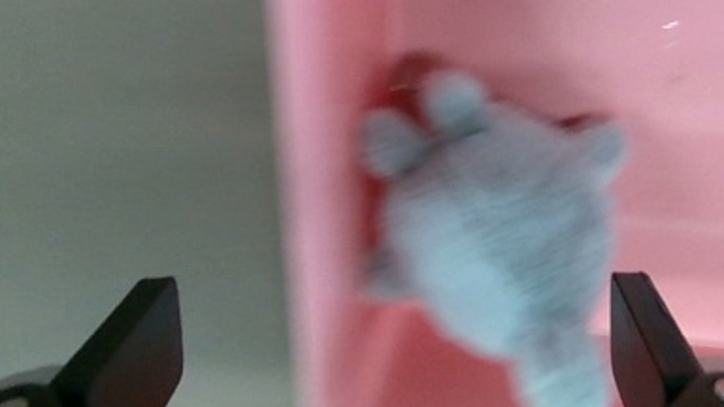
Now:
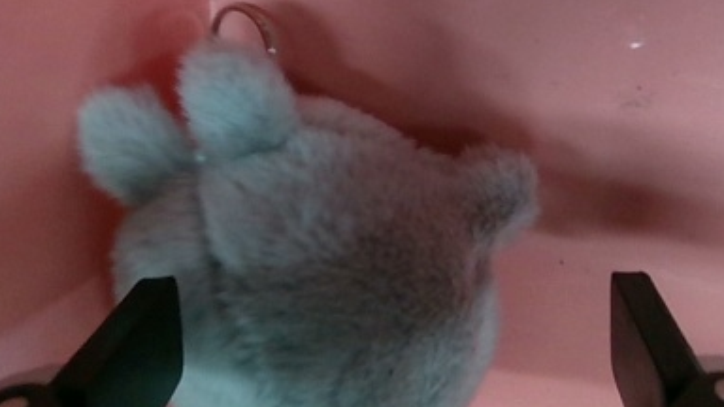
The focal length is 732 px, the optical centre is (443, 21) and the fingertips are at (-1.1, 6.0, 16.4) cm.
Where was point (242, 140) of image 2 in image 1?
[462, 127]
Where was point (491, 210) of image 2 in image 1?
[601, 158]
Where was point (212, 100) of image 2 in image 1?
[442, 104]
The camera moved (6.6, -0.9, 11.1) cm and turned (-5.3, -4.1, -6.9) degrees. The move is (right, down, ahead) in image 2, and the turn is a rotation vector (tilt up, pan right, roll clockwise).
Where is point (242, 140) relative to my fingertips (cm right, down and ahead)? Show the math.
Match in image 1: (462, 127)
Lens distortion: small
Without the rotation = (462, 127) rotated by (5.3, 4.1, 6.9) degrees = (505, 64)
Shift in x = 505 - 242 = 263 px
Pixels from centre = 505 - 443 = 62 px
Depth = (focal length × move right - pixels from centre × move ahead) / shift = (732 × 6.6 - 62 × 11.1) / 263 = (4831.2 - 688.2) / 263 = 4143 / 263 = 15.8 cm
Right of the camera = (x - centre x) × depth / focal length = (242 - 443) × 15.8 / 732 = -4.3 cm
Down from the camera = (y - centre y) × depth / focal length = (140 - 21) × 15.8 / 732 = 2.6 cm
Offset = (right, down, depth) - fingertips = (-4.3, 2.6, 15.8) - (-1.1, 6.0, 16.4) = (-3.2, -3.4, -0.6) cm
Between the fingers? no
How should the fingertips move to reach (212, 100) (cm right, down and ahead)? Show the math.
Match in image 1: (442, 104)
Lens distortion: small
Without the rotation = (442, 104) rotated by (5.3, 4.1, 6.9) degrees = (488, 39)
Shift in x = 488 - 212 = 276 px
Pixels from centre = 488 - 443 = 45 px
Depth = (focal length × move right - pixels from centre × move ahead) / shift = (732 × 6.6 - 45 × 11.1) / 276 = (4831.2 - 499.5) / 276 = 4331.7 / 276 = 15.7 cm
Right of the camera = (x - centre x) × depth / focal length = (212 - 443) × 15.7 / 732 = -5.0 cm
Down from the camera = (y - centre y) × depth / focal length = (100 - 21) × 15.7 / 732 = 1.7 cm
Offset = (right, down, depth) - fingertips = (-5.0, 1.7, 15.7) - (-1.1, 6.0, 16.4) = (-3.9, -4.3, -0.7) cm
Between the fingers? no
